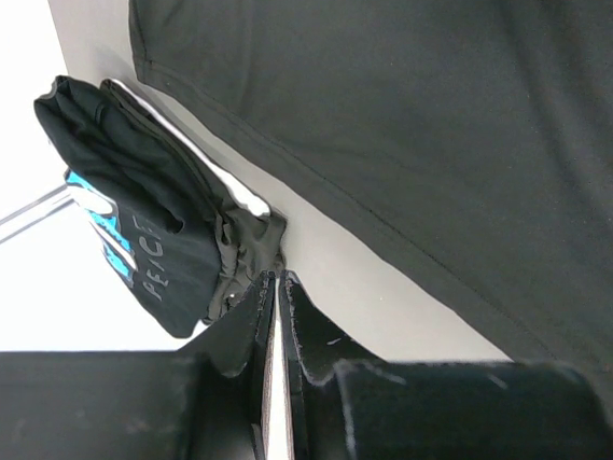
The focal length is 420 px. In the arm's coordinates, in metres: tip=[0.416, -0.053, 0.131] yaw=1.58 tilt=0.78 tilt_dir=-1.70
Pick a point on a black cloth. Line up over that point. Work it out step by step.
Black cloth: at (432, 103)
Where the gripper would land: (433, 153)
Offset right in the image ~ -0.006 m
Offset up in the image ~ 0.024 m
Image right, in the arm's axes = (cos(yaw), sin(yaw)) = (cos(1.58), sin(1.58)) = (-0.009, 1.000)
Image up, in the arm's axes = (-sin(yaw), cos(yaw)) = (-1.000, -0.009)
Move = offset right * image right + offset up * image up = -0.006 * (-0.009, 1.000) + 0.024 * (-1.000, -0.009) = (-0.024, -0.006) m
New position = tip + move = (0.416, -0.053) + (-0.024, -0.006) = (0.392, -0.059) m
Length of the move = sqrt((-0.024)**2 + (-0.006)**2) = 0.025 m
Lined up to begin with (within 0.02 m)? 0.025 >= 0.02, so no
